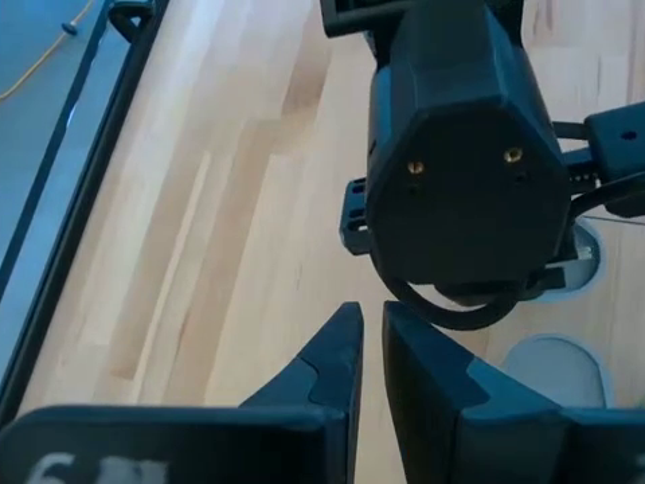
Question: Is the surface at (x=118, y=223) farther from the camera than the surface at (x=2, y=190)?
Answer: No.

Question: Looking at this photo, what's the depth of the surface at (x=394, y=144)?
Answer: It's roughly 4.7 inches from the lens.

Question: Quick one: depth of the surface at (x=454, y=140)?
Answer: I'd say 4.5 inches.

